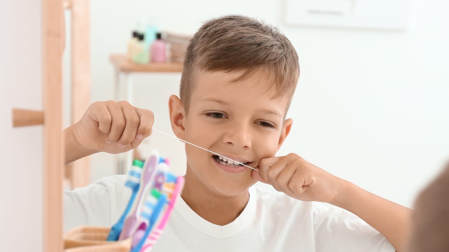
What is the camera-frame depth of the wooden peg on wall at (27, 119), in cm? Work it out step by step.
Edge pixels: (11, 117), (44, 117)
Real span parallel to the image plane ≈ 3.1 cm
Span in pixels = 44 − 11 = 33 px
Focal length ≈ 650 px
Distance from the camera = focal length × real span ÷ span in pixels = 650 × 3.1 ÷ 33 = 61.1 cm
